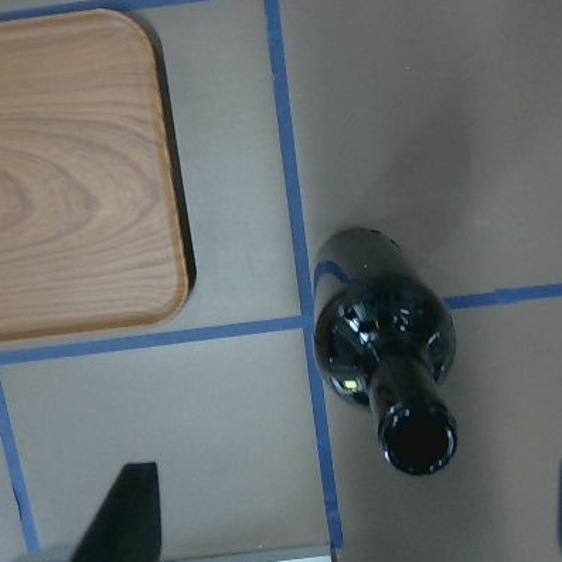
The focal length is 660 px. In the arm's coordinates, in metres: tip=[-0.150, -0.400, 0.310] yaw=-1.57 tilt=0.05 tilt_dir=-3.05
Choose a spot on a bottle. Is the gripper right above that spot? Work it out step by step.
Bottle: pixel (382, 327)
Spot straight below the gripper: (326, 278)
Error right in the image: about 0.024 m
Error up in the image: about -0.008 m
Image right, in the arm's axes = (cos(yaw), sin(yaw)) = (cos(-1.57), sin(-1.57)) = (0.001, -1.000)
Image up, in the arm's axes = (-sin(yaw), cos(yaw)) = (1.000, 0.001)
Move = error right * image right + error up * image up = 0.024 * (0.001, -1.000) + (-0.008) * (1.000, 0.001) = (-0.008, -0.024) m
New position = tip + move = (-0.150, -0.400) + (-0.008, -0.024) = (-0.158, -0.424) m
Length of the move = sqrt((-0.008)^2 + (-0.024)^2) = 0.025 m
Lined up (within 0.02 m)? 0.025 >= 0.02, so no
